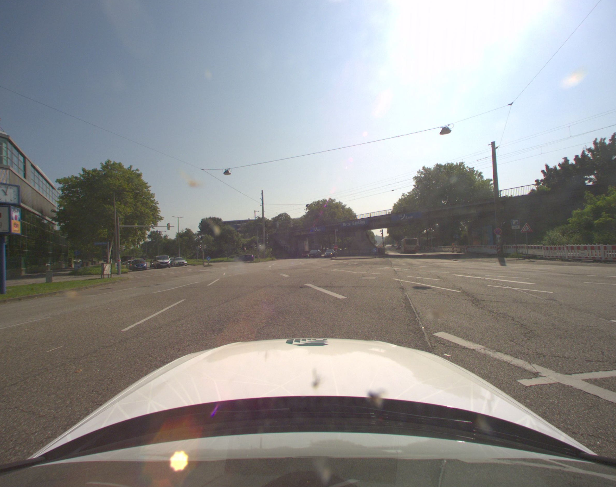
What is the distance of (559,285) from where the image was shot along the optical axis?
8.23 m

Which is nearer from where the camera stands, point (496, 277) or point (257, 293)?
point (257, 293)

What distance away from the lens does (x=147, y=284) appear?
1403 cm

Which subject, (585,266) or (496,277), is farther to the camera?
(585,266)

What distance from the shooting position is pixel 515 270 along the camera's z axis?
13652 millimetres

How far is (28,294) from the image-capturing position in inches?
461

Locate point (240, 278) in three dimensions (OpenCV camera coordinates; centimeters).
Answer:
(-359, 182, 1322)

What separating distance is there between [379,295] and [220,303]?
449 centimetres

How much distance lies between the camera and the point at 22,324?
5998mm

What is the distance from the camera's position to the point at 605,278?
31.8 ft

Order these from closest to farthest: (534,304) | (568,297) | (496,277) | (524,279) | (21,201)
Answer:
(534,304) → (568,297) → (524,279) → (496,277) → (21,201)

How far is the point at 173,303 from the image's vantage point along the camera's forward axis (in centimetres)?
730

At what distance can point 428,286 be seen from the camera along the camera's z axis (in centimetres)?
822

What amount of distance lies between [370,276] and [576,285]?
643 cm

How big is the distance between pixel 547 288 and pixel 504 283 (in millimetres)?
1168

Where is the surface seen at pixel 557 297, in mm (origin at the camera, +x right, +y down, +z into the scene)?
(6276, 1346, 6512)

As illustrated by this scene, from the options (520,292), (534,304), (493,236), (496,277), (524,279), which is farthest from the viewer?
(493,236)

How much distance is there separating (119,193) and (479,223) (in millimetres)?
49486

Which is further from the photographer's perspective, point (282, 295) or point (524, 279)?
point (524, 279)

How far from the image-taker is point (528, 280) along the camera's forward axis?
31.0 ft

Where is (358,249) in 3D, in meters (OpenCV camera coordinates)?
(9.26, 1.05, 46.85)

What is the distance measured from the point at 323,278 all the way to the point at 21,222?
618 inches

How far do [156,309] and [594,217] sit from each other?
2987 cm
